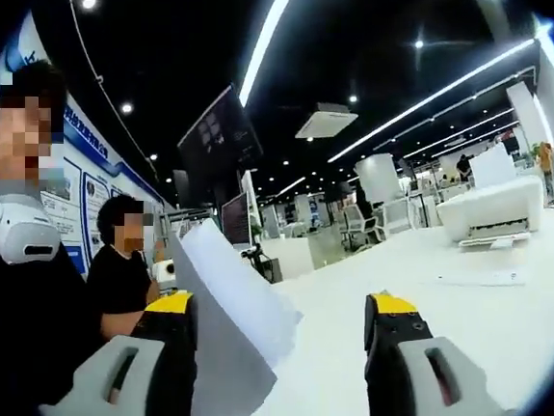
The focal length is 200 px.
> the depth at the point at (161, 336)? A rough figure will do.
I'd say 6 cm.
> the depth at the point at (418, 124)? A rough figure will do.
I'd say 401 cm.
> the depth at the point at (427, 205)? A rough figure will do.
I'd say 320 cm.
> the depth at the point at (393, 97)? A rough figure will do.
I'd say 293 cm.
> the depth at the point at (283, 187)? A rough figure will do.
I'd say 528 cm.
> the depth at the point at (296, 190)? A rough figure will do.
I'd say 518 cm.
